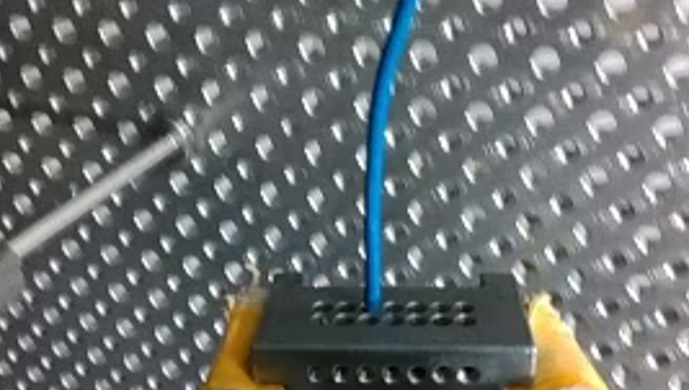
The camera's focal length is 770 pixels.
Looking at this photo, what's the depth of the black connector located at <393, 337>? Answer in a sentence.
The distance between the camera and the black connector located at <393, 337> comes out to 10.9cm.
Please determine how far apart the black connector located at <393, 337> and point <70, 153> are. Answer in a sentence.
The segment joining the black connector located at <393, 337> and point <70, 153> has a length of 25.5cm.
Assess if point <70, 153> is at a larger distance from the camera than point <334, 331>. True or false?
true
Range to point <628, 267>? Answer in a sentence.
Along the camera's viewing axis, point <628, 267> is 26.8cm out.
I'd like the distance from the camera to point <83, 117>. Answer in a sentence.
Point <83, 117> appears at a camera distance of 31.9cm.
How far back from the lens is point <184, 318>? Answer in a sentence.
In this image, the depth of point <184, 318> is roughly 35.4cm.
Give me the range from the camera to point <349, 27>. Answer in a sentence.
Along the camera's viewing axis, point <349, 27> is 26.4cm out.
